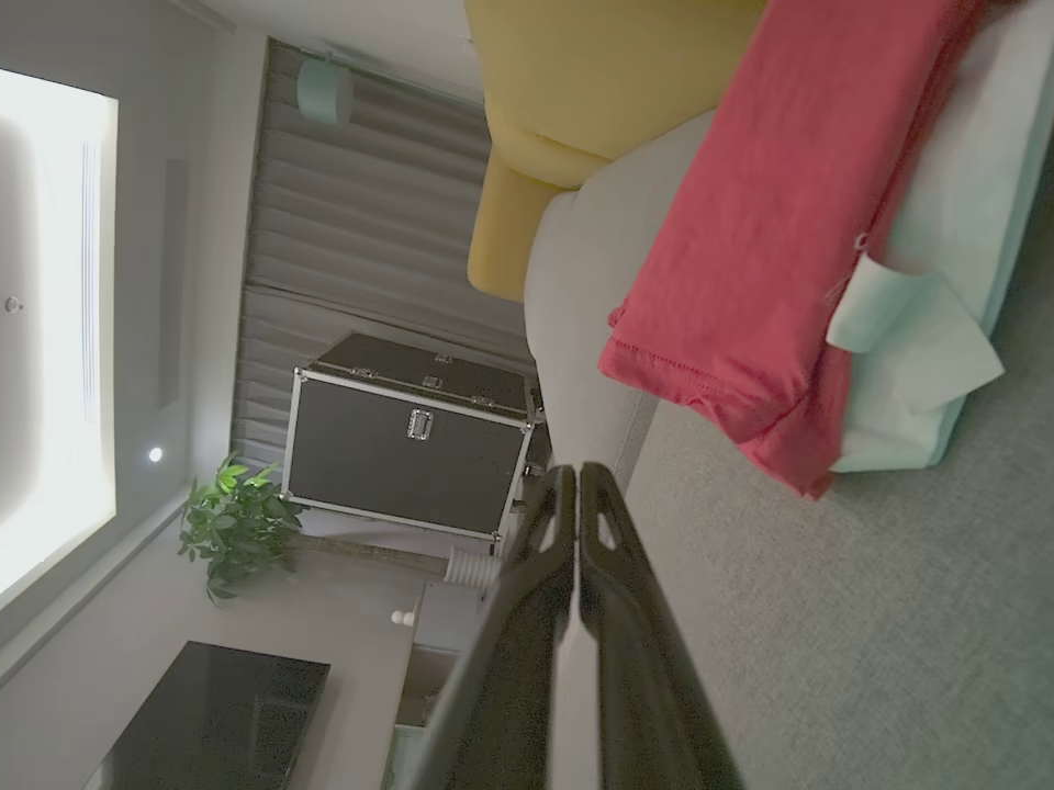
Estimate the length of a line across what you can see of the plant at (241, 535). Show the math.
Physical span ≈ 62.5 cm
Edge pixels: (212, 480), (260, 570)
Span in pixels = √((260 − 212)² + (570 − 480)²) = 102 px
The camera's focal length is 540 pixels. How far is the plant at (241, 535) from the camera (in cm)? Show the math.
Depth = focal length × physical span ÷ span in pixels = 540 × 62.5 ÷ 102 = 330.9 cm
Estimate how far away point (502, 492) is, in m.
2.891
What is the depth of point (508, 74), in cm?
88.5
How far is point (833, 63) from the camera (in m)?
0.171
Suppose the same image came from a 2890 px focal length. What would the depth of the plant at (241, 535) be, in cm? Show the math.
Depth = focal length × physical span ÷ span in pixels = 2890 × 62.5 ÷ 102 = 1770.8 cm
